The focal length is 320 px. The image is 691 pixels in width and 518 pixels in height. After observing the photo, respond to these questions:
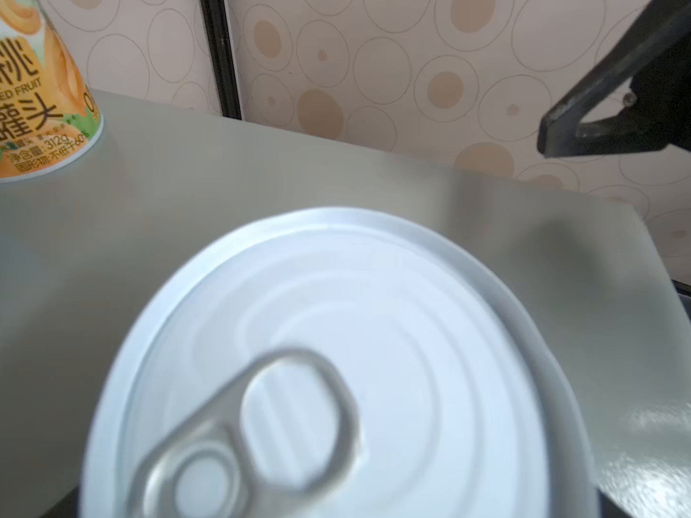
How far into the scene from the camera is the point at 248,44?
609mm

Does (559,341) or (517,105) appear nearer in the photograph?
(559,341)

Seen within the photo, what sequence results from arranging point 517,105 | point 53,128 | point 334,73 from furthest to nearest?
point 334,73
point 517,105
point 53,128

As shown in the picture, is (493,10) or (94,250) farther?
(493,10)

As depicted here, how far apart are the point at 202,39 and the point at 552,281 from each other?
2.269 ft

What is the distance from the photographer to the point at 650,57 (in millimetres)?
119

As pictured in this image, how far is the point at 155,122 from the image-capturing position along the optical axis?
0.187 meters

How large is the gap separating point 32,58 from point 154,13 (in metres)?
0.473

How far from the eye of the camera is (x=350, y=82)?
58.6 centimetres

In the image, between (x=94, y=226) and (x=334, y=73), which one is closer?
(x=94, y=226)

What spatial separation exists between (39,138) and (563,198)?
26.7 cm

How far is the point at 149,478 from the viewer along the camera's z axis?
2.48 inches

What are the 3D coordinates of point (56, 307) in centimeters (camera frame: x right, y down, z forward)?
(-10.8, 1.7, 11.8)

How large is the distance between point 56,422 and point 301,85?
0.646 meters

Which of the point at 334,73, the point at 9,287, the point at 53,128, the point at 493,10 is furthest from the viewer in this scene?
the point at 334,73

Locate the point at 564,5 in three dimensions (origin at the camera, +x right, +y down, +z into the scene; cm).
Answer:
(28.1, -30.5, 41.3)

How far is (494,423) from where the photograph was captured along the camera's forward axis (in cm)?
7.3

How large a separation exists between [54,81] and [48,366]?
121mm

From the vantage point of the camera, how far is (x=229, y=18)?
584mm

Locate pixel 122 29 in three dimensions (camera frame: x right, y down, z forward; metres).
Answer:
(-0.321, -0.310, 0.446)

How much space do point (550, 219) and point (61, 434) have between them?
0.216m

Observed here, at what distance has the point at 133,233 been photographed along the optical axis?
0.460 feet

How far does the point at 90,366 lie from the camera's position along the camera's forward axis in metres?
0.108
